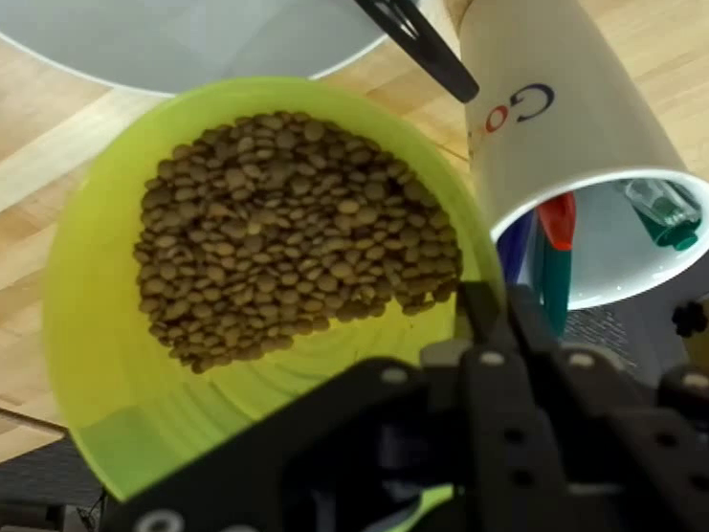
the tilted green bowl located at (93, 297) observed depth: 19.1 centimetres.
the spot at (135, 167) observed depth: 18.8 centimetres.
the spot at (609, 263) observed depth: 29.1 centimetres.
the spot at (694, 275) observed depth: 110.8 centimetres.
the spot at (685, 127) observed depth: 40.5 centimetres.
the spot at (704, 186) observed depth: 23.5 centimetres.
